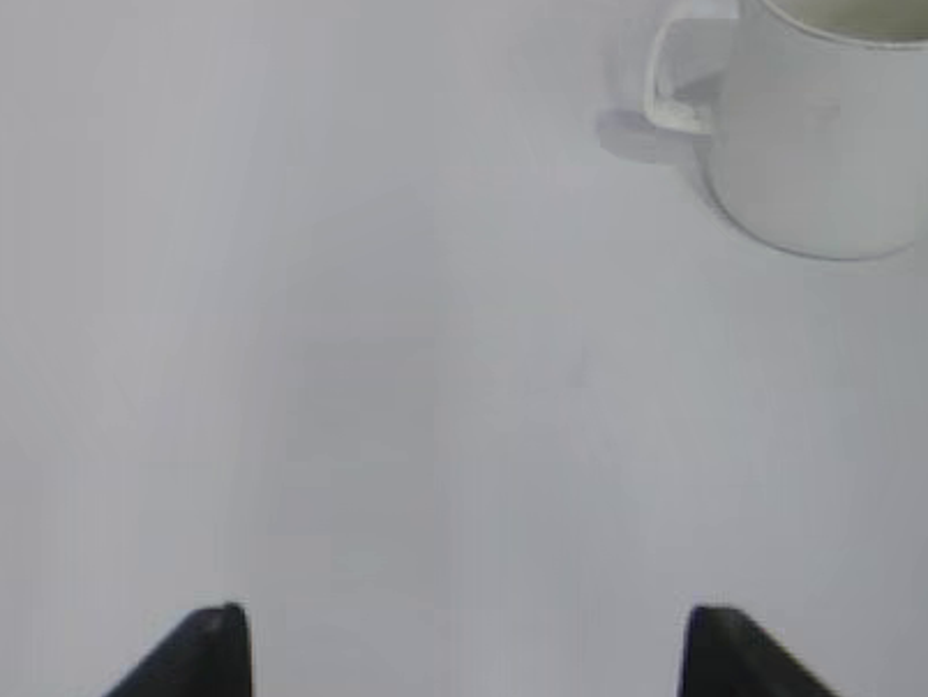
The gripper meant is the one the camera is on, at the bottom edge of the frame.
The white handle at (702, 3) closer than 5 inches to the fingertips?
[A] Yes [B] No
B
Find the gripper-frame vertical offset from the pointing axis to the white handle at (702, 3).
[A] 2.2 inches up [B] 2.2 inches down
A
